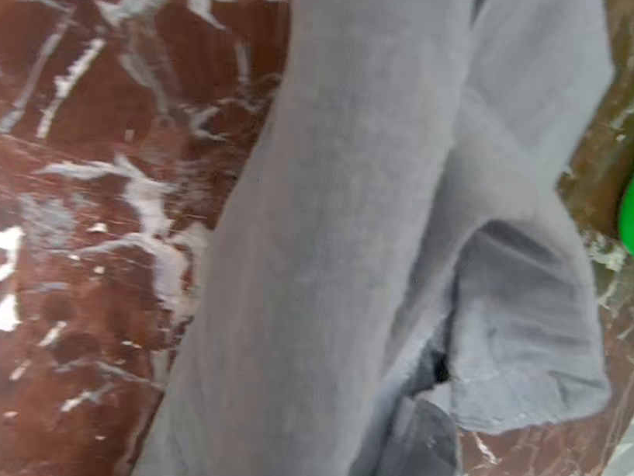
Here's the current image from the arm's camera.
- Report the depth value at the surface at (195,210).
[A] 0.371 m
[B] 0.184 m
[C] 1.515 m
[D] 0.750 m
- [B] 0.184 m
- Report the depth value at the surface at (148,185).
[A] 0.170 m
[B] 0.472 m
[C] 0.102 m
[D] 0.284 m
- [A] 0.170 m
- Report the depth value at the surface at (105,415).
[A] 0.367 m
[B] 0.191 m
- [B] 0.191 m
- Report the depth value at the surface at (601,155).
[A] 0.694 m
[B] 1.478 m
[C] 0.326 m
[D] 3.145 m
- [C] 0.326 m
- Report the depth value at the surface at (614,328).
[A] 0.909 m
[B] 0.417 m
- [B] 0.417 m
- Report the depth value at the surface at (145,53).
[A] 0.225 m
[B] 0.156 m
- [B] 0.156 m
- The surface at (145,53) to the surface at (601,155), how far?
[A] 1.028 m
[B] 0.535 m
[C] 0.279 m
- [C] 0.279 m
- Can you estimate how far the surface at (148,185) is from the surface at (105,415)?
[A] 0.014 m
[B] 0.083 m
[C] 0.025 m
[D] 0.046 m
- [B] 0.083 m
